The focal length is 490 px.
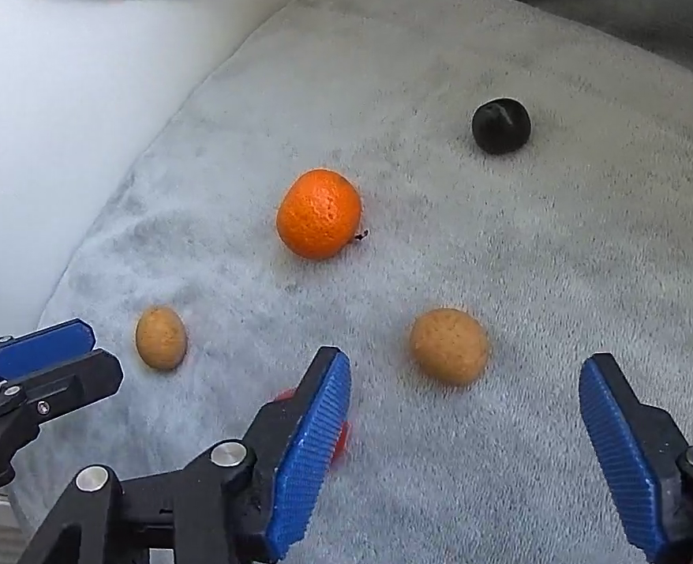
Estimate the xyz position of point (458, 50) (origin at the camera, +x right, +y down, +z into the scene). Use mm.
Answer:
(52, -115, 218)

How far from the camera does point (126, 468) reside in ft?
0.723

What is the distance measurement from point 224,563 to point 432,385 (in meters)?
0.124

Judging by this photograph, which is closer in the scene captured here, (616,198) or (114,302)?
(616,198)

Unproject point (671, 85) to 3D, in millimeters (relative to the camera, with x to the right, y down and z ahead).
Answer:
(135, -83, 161)

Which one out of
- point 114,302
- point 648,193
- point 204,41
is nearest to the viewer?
point 648,193

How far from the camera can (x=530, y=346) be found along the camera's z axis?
0.159 meters

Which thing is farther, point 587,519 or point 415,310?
point 415,310

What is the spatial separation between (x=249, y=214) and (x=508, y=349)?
14.3 cm

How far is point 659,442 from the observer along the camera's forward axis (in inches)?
2.84

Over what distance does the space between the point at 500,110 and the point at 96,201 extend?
0.913 ft

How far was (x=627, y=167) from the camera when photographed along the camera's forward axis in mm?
161

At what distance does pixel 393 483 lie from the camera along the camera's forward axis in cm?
16.5

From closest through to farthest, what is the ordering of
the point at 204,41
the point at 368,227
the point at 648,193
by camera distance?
the point at 648,193, the point at 368,227, the point at 204,41

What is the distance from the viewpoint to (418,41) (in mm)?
232

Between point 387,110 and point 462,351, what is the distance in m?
0.128

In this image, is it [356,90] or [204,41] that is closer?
[356,90]

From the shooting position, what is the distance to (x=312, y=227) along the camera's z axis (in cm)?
18.9

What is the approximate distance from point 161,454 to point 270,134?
17.3 cm

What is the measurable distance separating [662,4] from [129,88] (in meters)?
0.320

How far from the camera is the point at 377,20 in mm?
252

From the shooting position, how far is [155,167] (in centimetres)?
29.4

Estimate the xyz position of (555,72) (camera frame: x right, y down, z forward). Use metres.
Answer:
(0.091, -0.095, 0.189)
